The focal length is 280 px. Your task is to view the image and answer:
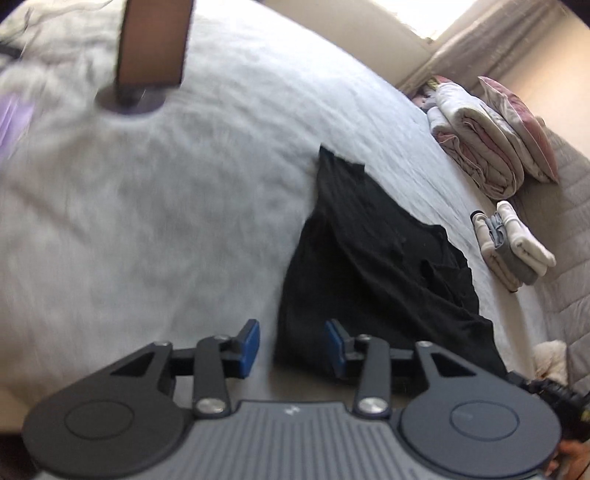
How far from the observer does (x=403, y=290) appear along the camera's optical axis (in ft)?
0.93

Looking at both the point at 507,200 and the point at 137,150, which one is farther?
the point at 507,200

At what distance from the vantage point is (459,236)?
0.52m

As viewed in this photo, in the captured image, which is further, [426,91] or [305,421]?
[426,91]

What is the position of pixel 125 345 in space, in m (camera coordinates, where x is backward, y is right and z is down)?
(-0.132, -0.095, 0.049)

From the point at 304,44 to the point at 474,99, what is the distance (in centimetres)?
91.4

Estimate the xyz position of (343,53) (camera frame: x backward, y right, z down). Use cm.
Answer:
(-111.7, 27.4, -106.9)

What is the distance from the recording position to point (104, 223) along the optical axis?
0.16 m

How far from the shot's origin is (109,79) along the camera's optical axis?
22.6 centimetres

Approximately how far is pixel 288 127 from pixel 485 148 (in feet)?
3.53

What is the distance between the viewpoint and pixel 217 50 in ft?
1.30

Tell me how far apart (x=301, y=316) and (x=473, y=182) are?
1168 millimetres

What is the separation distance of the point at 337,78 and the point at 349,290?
0.73 metres

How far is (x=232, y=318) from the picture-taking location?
0.18 m

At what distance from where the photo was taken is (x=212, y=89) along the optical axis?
31.1cm

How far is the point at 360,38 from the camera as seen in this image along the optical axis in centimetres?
180.7
